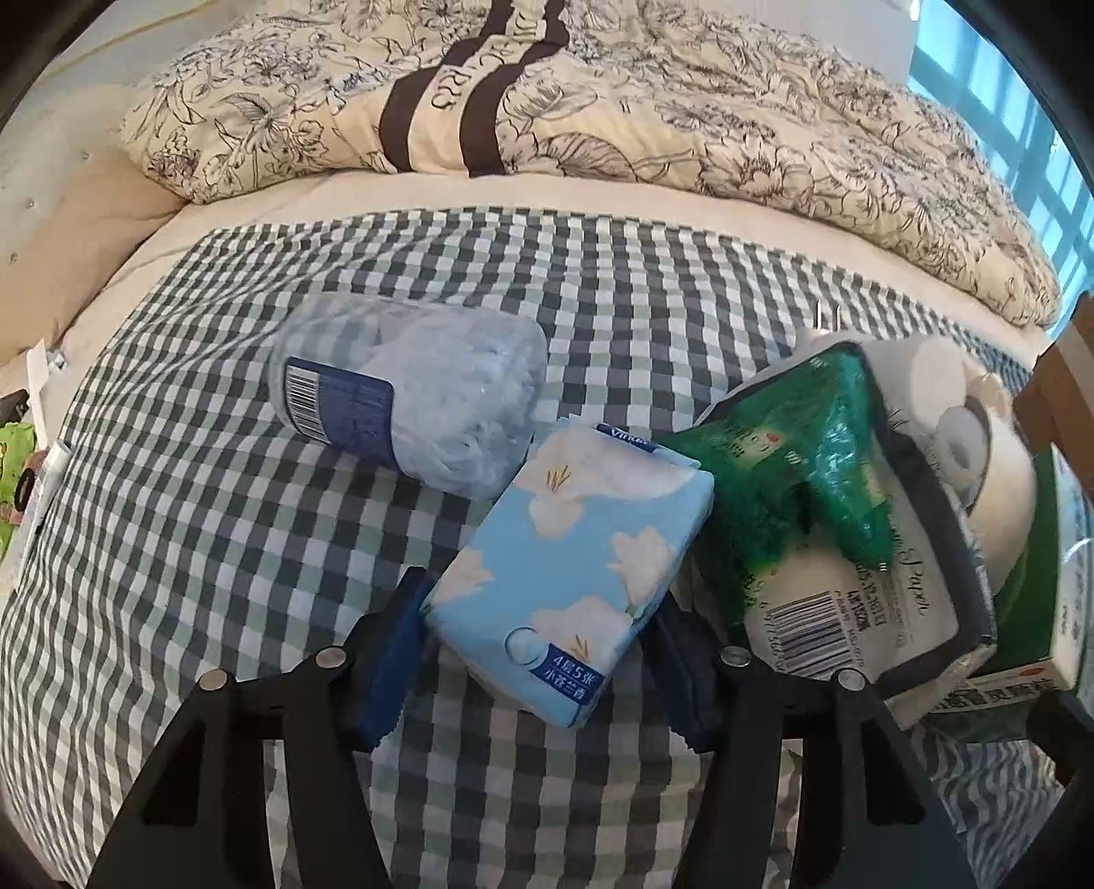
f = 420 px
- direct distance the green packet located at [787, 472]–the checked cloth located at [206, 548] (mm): 204
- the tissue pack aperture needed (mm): 46
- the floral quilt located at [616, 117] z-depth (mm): 263
